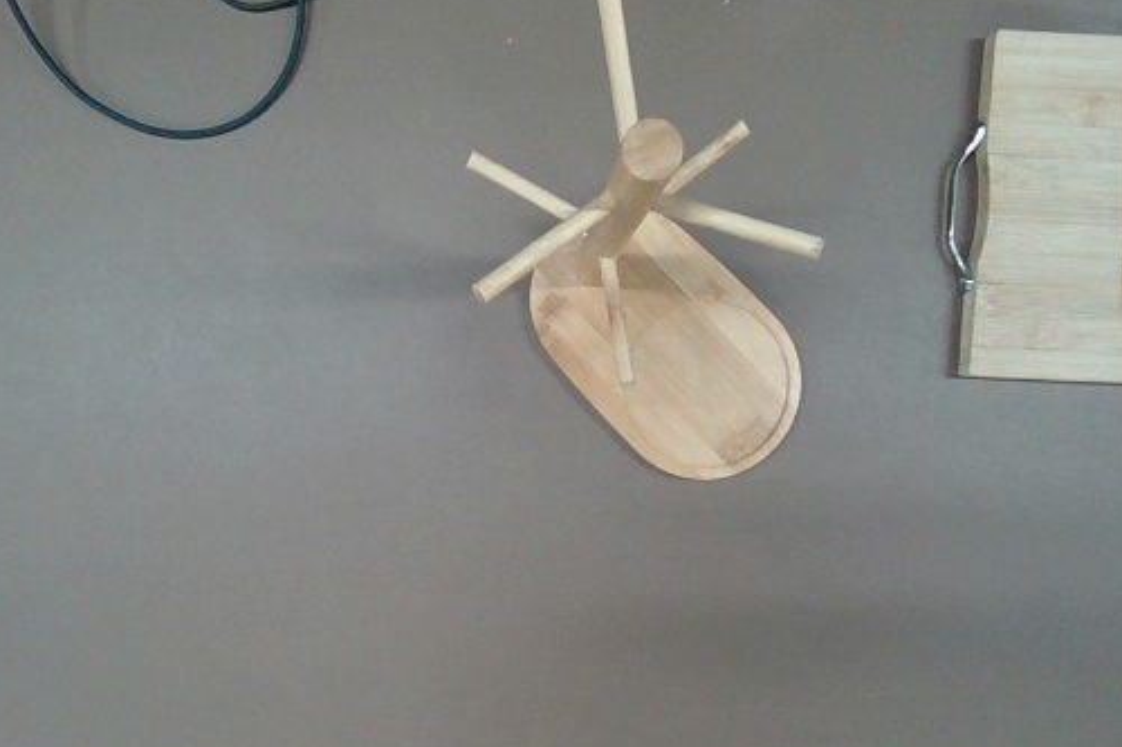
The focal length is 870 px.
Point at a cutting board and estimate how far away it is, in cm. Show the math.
Position in the image: (1051, 308)
Edges: (1098, 380), (1112, 37)
Apparent span = sqrt((1112 - 1098)^2 + (380 - 37)^2) = 343 px
Real span: about 23.7 cm
Depth = focal length * real span / apparent span = 870 * 23.7 / 343 = 60.1 cm
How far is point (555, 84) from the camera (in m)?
0.614
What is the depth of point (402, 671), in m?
0.652
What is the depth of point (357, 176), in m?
0.618
